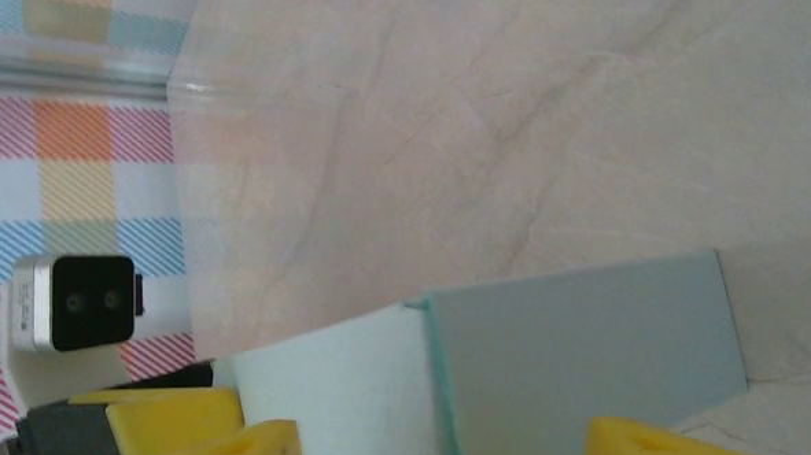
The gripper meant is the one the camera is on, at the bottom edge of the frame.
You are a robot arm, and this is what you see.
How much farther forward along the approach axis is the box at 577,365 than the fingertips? 0.022 meters
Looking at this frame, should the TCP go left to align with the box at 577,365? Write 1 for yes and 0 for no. 0
